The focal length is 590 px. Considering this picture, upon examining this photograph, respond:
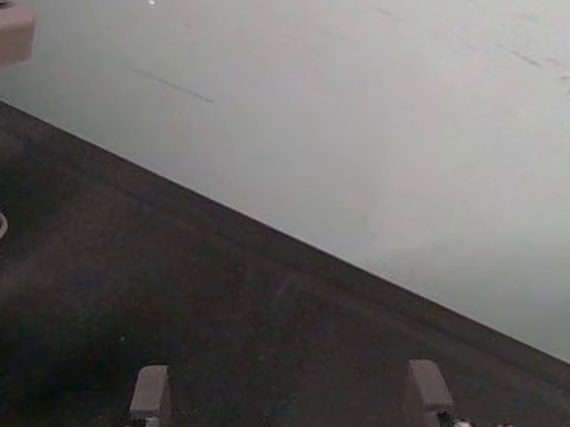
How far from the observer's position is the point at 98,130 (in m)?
0.781

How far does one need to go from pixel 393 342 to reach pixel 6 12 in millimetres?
293

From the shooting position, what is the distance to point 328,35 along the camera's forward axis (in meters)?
0.653

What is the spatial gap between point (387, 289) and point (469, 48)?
0.329 m

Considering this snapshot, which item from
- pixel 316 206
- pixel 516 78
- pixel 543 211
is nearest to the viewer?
pixel 516 78

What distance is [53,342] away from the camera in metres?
0.287

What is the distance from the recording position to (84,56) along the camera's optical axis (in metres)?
0.738

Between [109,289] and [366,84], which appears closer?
[109,289]

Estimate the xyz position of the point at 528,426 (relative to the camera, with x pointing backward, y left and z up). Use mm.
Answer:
(-359, -139, -122)

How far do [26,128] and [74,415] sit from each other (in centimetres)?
24.9

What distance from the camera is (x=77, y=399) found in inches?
10.45

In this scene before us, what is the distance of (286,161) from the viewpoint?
0.733m

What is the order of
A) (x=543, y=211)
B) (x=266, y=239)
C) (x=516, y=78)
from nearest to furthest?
(x=266, y=239) → (x=516, y=78) → (x=543, y=211)

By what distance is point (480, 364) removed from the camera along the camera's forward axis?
0.385 m

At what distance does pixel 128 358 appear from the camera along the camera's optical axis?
0.963ft

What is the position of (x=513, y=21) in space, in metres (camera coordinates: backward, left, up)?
(-0.601, -0.232, 0.195)

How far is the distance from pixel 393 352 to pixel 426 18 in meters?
0.391

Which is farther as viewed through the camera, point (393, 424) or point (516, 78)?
point (516, 78)

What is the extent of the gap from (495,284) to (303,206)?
0.248m

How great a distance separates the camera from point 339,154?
71.2 cm

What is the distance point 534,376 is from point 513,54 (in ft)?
1.167

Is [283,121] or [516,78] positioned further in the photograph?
[283,121]

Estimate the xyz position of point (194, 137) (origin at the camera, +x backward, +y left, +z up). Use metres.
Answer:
(-0.751, 0.116, 0.098)
